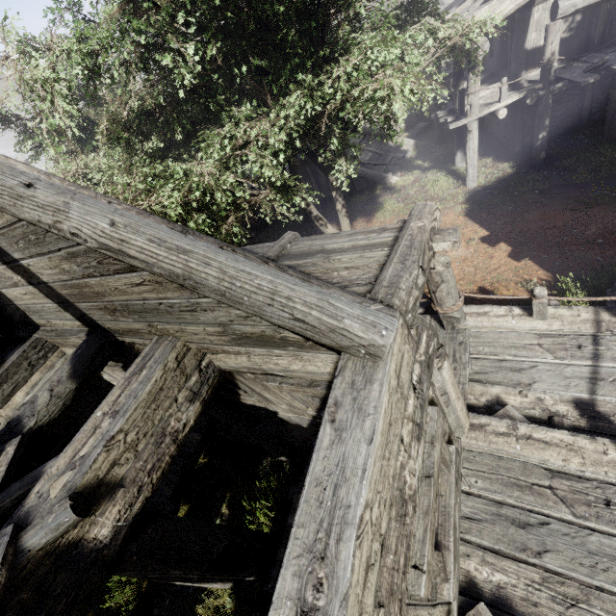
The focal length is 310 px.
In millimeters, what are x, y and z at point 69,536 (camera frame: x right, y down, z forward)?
(-2000, 1919, 2586)

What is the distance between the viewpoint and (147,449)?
10.3ft

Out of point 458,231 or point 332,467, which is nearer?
point 332,467

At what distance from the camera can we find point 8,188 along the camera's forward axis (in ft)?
7.57

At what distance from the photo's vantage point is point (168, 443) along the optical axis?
3.27 m

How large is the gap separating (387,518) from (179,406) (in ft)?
8.10

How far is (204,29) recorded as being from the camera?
646 centimetres

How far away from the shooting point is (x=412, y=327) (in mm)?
2607

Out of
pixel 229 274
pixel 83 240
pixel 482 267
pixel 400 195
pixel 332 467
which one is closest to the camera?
pixel 332 467

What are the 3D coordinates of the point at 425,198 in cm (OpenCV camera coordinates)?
(556, -515, 1452)

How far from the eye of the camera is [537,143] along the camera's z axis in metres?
11.9

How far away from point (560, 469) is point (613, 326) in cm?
243

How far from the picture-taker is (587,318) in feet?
16.0

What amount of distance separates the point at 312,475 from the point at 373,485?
14.7 inches

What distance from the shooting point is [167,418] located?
3336 millimetres

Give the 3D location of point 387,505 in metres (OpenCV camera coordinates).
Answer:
(0.49, 1.23, 1.92)

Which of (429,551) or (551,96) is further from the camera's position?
(551,96)

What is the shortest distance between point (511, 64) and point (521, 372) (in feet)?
46.0

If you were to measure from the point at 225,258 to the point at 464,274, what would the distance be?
9628 millimetres

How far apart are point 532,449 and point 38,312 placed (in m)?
7.51

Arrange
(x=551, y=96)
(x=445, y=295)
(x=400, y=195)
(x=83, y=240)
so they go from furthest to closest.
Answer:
(x=400, y=195) > (x=551, y=96) > (x=445, y=295) > (x=83, y=240)

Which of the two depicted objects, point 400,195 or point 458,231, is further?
point 400,195

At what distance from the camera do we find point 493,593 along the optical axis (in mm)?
3312
